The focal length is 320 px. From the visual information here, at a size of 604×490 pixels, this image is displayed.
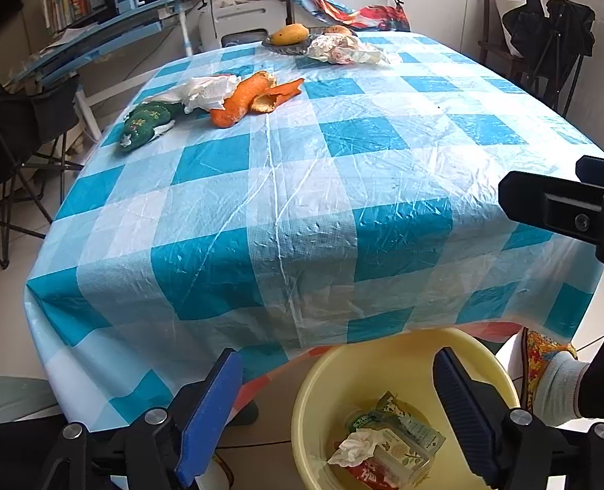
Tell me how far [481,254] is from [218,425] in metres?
0.184

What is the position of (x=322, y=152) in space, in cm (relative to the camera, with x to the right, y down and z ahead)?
(1.2, -6.0, 20.1)

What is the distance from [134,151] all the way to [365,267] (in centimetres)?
21.9

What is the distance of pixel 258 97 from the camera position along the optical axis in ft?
0.828

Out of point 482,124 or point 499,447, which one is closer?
point 499,447

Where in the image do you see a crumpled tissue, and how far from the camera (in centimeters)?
[207,92], 23.0 centimeters

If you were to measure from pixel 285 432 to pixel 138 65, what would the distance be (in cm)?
161.0

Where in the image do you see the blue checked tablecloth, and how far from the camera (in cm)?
[317,195], 16.9 cm

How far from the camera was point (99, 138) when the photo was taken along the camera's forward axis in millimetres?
1298

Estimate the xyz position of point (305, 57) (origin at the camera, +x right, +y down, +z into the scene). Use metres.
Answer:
(-0.002, -0.260, 0.382)

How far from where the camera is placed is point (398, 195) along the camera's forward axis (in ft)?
0.531

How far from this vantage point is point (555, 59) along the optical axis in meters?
0.712

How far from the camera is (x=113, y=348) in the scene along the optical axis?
18.7 cm

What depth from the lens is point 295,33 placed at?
419 mm

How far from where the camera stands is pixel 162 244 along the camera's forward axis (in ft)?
0.513

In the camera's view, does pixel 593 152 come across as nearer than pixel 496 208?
No

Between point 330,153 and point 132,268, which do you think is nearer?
point 132,268

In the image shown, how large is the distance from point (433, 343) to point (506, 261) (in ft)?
0.439

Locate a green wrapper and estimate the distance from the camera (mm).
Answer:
(145, 123), 237 mm

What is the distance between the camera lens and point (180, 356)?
0.682 ft
